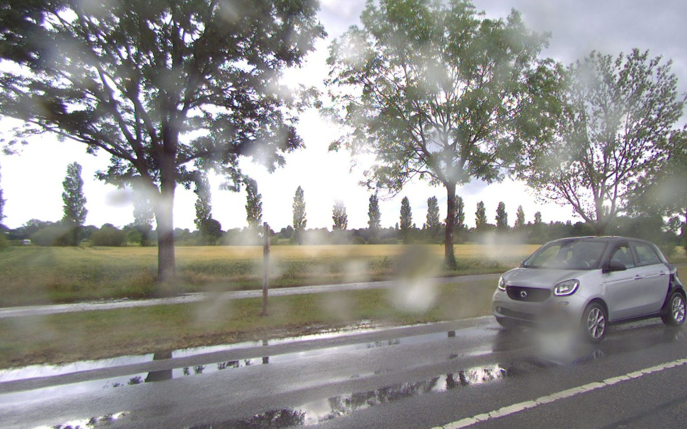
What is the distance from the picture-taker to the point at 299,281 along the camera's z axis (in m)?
14.8

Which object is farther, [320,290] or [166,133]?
[166,133]

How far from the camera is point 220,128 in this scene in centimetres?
1440

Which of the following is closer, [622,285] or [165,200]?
[622,285]

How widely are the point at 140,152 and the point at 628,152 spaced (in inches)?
1031

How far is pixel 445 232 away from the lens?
2126cm

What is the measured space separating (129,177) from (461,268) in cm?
1460

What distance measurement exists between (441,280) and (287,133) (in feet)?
25.1

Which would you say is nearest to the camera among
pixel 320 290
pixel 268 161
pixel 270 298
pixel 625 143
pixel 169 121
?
pixel 270 298

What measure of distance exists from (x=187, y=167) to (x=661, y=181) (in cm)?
3031

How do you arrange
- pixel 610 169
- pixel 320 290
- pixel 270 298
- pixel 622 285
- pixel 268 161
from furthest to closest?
pixel 610 169 → pixel 268 161 → pixel 320 290 → pixel 270 298 → pixel 622 285

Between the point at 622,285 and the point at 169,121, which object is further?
the point at 169,121

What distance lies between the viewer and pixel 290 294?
10580mm

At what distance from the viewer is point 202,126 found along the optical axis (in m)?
16.3

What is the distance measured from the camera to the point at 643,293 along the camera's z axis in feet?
21.6

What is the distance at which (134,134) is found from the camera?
13.8 metres

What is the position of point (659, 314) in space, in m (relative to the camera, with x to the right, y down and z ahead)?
(6.00, 1.82, 7.58)

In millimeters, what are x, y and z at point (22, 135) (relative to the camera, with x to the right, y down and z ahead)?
(-10715, -2513, 14092)

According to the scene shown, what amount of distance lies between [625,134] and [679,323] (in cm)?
2127

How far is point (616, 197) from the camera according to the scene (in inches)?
977

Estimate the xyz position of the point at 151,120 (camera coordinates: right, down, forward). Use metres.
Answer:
(-6.57, -3.07, 14.33)

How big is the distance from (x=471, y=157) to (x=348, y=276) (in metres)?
6.32

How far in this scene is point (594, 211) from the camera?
29.1 m
